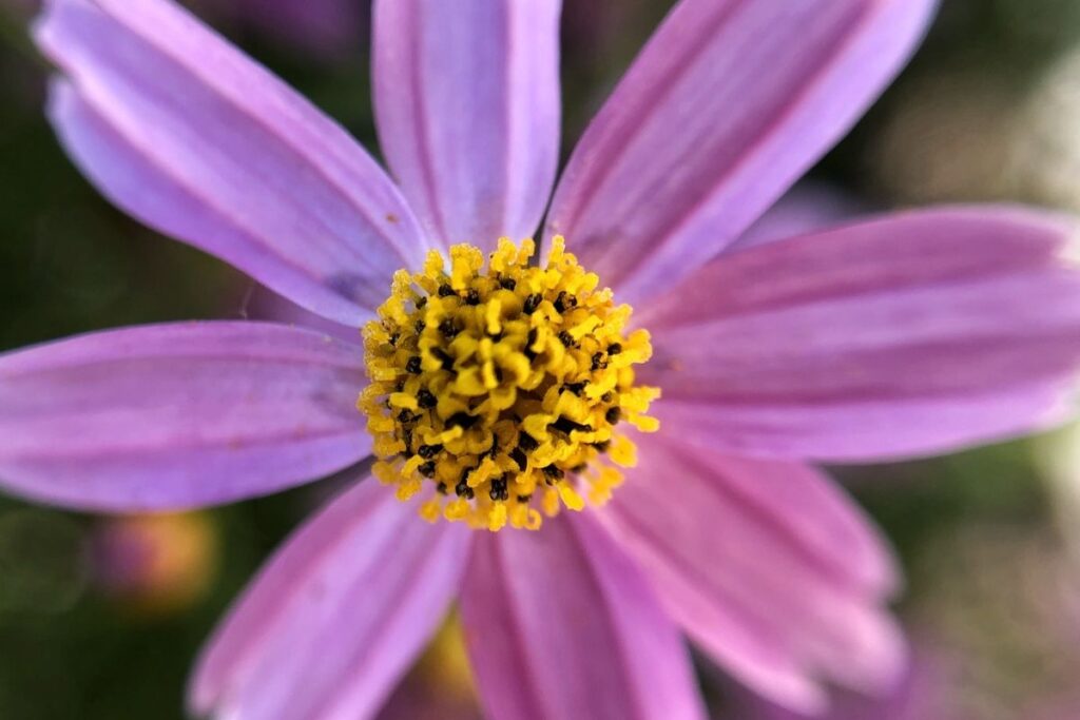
[request] Next, the distance between the pink petal at 764,569 and the spot at pixel 808,419.
[reply] 0.7cm.
[request] Next, the distance between the spot at pixel 885,347 and the spot at pixel 934,316.
[reply] 0.2cm.
[request] Check whether the distance from the camera to the spot at pixel 808,419 exceeds 3cm.
[reply] Yes.
[request] i need the depth for the spot at pixel 934,316
[reply] 5.7cm.
[request] the camera and the spot at pixel 885,347 more than 3.5cm apart?
[reply] Yes.
[request] Estimate the camera's range to the pink petal at 764,569.
[reply] 6.2cm.
